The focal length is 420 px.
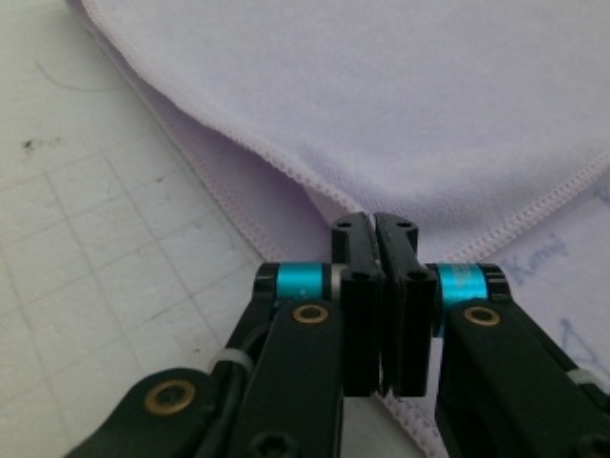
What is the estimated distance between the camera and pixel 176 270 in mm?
128

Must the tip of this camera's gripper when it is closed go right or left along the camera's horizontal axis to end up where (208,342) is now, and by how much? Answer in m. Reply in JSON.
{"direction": "left", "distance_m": 0.043}

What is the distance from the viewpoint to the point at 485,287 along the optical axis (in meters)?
0.080

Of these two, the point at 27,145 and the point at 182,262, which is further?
the point at 27,145

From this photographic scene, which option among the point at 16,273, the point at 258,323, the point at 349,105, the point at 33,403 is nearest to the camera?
the point at 258,323

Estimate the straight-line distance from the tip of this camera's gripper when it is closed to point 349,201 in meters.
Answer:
0.018

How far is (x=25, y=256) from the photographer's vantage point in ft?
0.423

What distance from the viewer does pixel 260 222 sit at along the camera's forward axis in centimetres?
12.7

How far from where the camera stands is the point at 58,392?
0.348ft

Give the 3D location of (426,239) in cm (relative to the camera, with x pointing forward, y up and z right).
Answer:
(12.6, -0.3, 3.7)

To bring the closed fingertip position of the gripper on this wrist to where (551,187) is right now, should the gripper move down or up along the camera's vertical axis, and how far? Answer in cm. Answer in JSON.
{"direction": "up", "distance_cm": 2.3}

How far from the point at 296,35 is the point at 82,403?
0.576 feet

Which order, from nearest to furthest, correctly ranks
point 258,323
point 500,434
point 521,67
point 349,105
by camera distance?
point 500,434 → point 258,323 → point 349,105 → point 521,67

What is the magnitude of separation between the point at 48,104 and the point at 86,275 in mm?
87

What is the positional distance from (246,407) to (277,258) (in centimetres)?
6.5

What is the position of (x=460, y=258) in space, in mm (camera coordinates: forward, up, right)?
(119, -9, 46)

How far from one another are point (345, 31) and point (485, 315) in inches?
7.00

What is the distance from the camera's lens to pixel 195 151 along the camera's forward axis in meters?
0.155

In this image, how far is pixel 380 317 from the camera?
82 mm

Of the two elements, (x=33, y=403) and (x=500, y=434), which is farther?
(x=33, y=403)

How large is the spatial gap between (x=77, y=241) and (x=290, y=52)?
124mm

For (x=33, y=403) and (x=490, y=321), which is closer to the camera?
(x=490, y=321)

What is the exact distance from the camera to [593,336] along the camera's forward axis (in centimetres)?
11.8

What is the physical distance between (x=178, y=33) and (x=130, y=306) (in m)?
0.140

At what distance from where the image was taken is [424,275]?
0.077 metres

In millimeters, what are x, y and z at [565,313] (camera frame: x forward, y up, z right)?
(122, -26, 80)

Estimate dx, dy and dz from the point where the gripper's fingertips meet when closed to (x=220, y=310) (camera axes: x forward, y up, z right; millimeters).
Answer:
(8, -16, -41)
